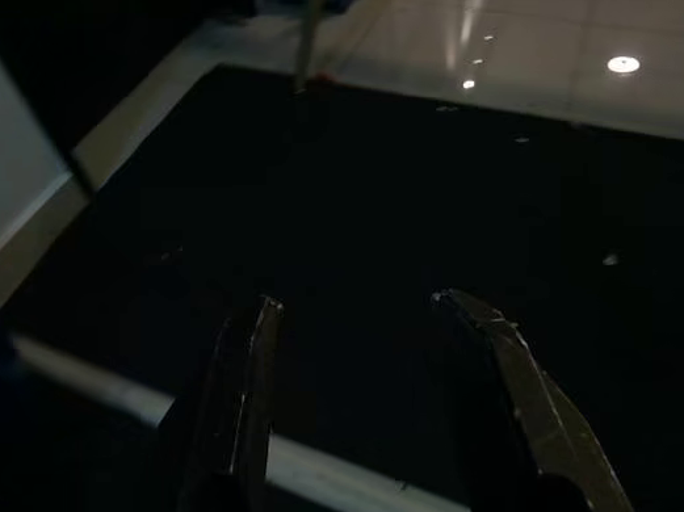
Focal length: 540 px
What's the spatial distance between point (34, 152) and point (16, 133) in inches? Answer in JSON. Answer: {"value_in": 2.3}
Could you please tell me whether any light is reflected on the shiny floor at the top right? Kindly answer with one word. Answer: Yes
Estimate how far from the lens the white strip near (330, 482) is. Give it in inches. Answer in JSON. Answer: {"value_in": 32.6}
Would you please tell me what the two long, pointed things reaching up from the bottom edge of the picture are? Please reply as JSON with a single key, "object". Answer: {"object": "gripper fingers"}
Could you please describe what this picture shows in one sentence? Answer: In a dimly lit scene, two gripper fingers reach over a large, dark, flat surface with a few small pale bits on it, and a shiny tiled floor reflects light at the top right.
how far apart the white strip near (330, 482) and point (487, 351)
Give it in inches. Answer in JSON. Answer: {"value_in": 32.1}
